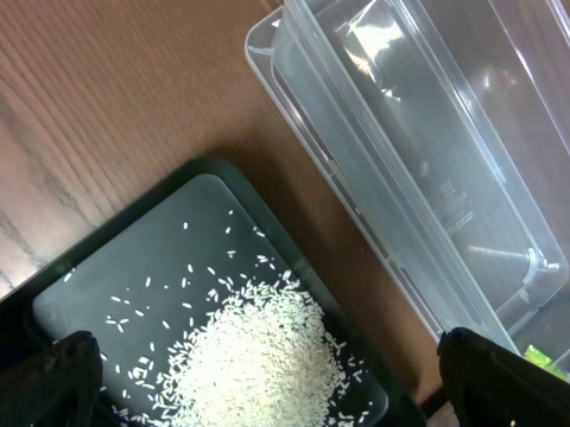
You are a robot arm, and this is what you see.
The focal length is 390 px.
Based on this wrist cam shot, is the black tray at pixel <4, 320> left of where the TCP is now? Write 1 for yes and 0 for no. 1
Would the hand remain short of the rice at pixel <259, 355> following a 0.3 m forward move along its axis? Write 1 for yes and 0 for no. 0
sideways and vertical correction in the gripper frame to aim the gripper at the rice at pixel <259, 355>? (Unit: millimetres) left by 6 mm / down by 153 mm
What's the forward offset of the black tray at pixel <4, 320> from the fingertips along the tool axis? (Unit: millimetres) 115 mm
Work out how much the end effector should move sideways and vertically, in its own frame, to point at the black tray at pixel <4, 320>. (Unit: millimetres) left by 165 mm / down by 94 mm
